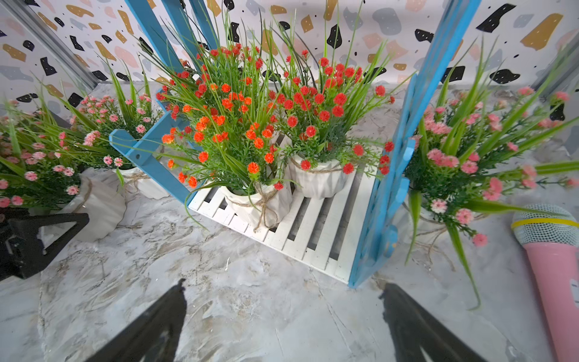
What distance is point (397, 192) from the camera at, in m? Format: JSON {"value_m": 0.143}
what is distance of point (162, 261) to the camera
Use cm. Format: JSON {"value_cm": 31.6}
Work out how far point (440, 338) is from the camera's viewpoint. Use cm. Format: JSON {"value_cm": 6.3}
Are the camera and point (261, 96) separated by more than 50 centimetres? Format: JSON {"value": false}
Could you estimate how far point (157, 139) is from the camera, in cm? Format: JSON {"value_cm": 25.9}
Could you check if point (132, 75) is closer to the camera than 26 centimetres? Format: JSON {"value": false}
